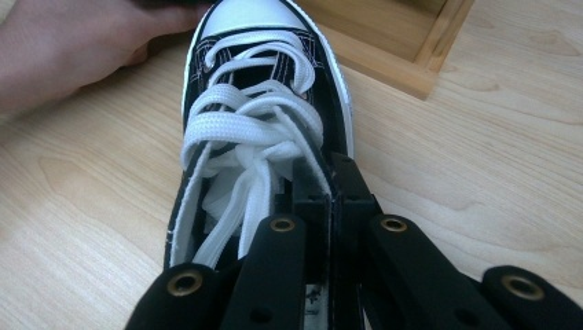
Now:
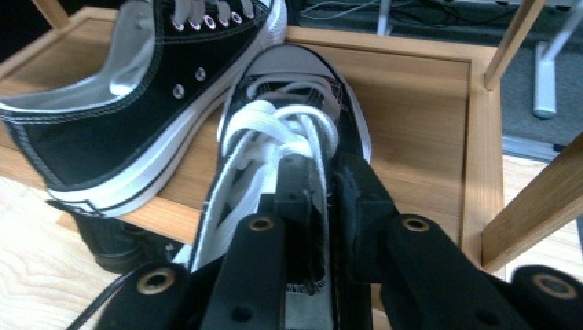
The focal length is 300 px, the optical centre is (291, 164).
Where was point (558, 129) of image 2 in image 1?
out of view
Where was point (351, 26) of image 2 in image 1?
out of view
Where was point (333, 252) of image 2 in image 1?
on the gripper
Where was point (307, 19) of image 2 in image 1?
out of view
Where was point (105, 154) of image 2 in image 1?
out of view
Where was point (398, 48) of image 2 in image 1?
out of view
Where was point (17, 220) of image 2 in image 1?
out of view
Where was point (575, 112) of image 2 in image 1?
out of view
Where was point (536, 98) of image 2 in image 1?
out of view
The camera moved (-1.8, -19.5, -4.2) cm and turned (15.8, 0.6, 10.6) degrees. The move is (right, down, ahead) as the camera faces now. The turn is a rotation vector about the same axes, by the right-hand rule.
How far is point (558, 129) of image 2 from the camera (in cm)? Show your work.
Same point in image 1: out of view, so can't triangulate
Estimated depth ≈ 114.1 cm
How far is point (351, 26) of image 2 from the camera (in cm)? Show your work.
Same point in image 1: out of view, so can't triangulate
Estimated depth ≈ 167.6 cm
